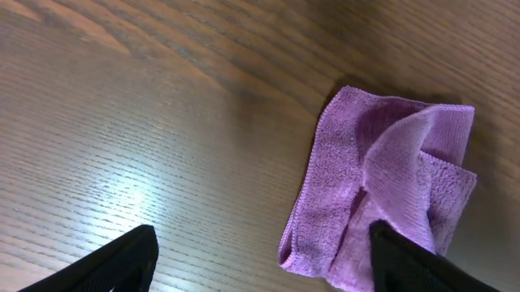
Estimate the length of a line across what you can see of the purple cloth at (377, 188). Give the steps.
Physical size ≈ 13.8 cm
Endpoints: (308, 167), (460, 214)
Apparent size = √((460 - 308)² + (214 - 167)²) = 159 px
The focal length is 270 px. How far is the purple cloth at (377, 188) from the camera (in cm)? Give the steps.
Distance = focal length × physical size / apparent size = 270 × 13.8 / 159 = 23.4 cm
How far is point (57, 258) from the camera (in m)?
0.203
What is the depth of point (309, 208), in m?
0.222
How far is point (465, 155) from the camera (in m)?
0.248
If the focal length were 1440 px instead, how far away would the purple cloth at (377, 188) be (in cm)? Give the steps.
Distance = focal length × physical size / apparent size = 1440 × 13.8 / 159 = 125.0 cm
